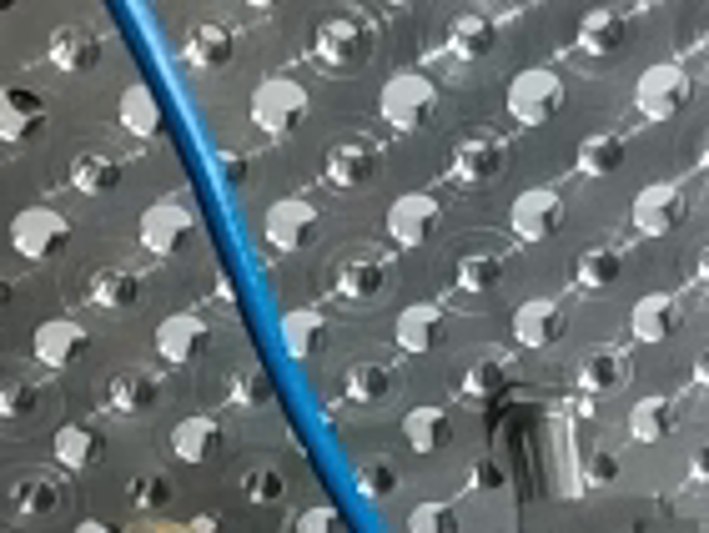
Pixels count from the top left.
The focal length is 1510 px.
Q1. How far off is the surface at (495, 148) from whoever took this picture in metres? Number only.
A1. 0.240

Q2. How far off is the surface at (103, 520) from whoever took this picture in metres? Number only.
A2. 0.273

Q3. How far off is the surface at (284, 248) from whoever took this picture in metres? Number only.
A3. 0.249

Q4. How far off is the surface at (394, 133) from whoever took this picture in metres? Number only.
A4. 0.240

